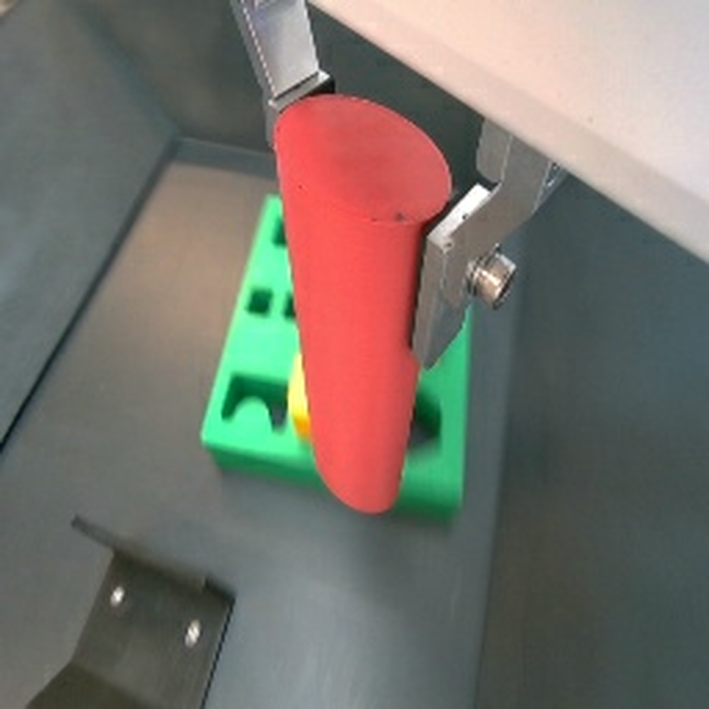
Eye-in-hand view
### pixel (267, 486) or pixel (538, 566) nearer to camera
pixel (538, 566)

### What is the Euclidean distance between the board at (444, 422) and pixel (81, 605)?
34.5 centimetres

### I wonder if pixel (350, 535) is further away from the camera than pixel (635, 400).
yes

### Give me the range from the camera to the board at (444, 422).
37.5 centimetres

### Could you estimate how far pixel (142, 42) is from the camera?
56.4 centimetres

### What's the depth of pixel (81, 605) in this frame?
38.3 centimetres

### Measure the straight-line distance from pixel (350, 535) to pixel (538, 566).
15.7 centimetres

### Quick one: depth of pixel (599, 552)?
30.1 centimetres

